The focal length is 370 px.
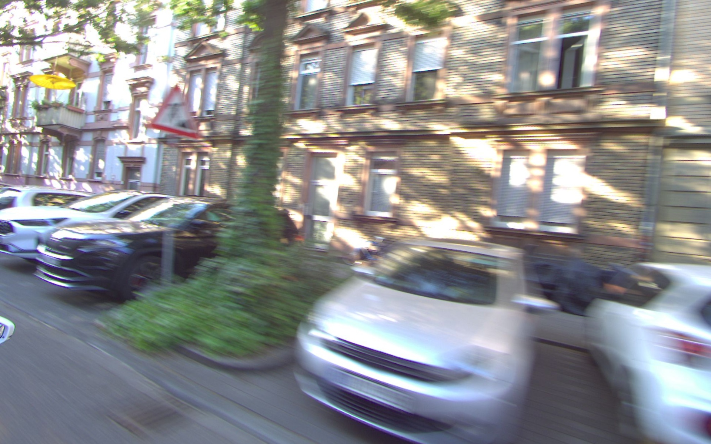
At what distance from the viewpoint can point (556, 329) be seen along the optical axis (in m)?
6.45

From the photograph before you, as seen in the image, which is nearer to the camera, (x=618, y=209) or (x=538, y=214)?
(x=618, y=209)

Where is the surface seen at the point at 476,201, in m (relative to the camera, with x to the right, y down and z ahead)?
(3.30, -0.82, 10.09)

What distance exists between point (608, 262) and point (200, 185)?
49.6 ft

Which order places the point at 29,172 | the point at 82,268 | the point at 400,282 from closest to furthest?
the point at 400,282
the point at 82,268
the point at 29,172

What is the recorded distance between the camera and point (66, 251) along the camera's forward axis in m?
4.80

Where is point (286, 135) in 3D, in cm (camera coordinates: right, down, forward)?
(-94, -124, 488)

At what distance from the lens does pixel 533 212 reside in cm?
940

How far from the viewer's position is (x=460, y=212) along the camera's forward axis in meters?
10.3

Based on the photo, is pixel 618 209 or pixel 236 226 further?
pixel 618 209

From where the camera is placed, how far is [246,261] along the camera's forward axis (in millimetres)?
4544

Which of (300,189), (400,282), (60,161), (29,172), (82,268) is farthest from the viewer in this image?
(29,172)

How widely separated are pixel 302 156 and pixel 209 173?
4.72 meters

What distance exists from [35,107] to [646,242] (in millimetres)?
28605

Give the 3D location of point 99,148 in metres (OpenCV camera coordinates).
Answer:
(-14.38, -4.46, 20.38)

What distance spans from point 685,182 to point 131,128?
855 inches

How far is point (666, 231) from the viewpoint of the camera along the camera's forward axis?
8.11 m

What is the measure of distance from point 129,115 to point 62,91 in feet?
22.1

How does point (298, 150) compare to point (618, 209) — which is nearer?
point (618, 209)

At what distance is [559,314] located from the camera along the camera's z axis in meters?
7.79

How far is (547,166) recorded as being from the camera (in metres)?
9.44

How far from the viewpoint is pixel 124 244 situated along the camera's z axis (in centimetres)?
502

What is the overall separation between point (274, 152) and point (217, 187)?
11393 millimetres
